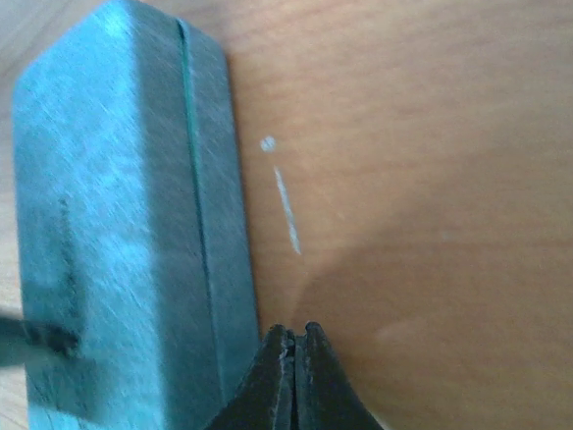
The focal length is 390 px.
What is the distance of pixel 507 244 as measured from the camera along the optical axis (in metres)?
0.07

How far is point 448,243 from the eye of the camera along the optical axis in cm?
8.0

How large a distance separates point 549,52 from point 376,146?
1.47 inches

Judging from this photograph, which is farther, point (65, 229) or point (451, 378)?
point (65, 229)

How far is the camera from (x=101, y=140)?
9.2 centimetres

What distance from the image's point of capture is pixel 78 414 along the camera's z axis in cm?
9.6

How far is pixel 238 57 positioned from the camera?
0.11 m

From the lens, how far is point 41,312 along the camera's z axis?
108 mm

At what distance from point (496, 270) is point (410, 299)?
0.74 inches

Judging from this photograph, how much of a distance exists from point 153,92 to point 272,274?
5.5 cm

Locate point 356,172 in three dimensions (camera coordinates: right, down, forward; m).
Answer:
(0.017, -0.010, 0.092)

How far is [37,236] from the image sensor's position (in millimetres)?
110

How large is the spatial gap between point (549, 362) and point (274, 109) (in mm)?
85

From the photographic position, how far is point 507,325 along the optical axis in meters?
0.07

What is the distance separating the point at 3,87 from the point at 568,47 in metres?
0.25

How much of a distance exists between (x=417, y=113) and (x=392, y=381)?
60 millimetres

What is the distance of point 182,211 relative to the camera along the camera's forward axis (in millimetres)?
90

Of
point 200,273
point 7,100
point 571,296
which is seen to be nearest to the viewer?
point 571,296

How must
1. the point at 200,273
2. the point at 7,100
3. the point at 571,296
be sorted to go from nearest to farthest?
the point at 571,296 < the point at 200,273 < the point at 7,100

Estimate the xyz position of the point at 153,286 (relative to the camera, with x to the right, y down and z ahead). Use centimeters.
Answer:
(-2.8, 1.5, 8.2)

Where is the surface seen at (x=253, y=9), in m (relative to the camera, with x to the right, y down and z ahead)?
(-0.010, -0.060, 0.111)

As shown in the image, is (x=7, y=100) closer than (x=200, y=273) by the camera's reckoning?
No

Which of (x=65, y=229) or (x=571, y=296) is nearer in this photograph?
(x=571, y=296)
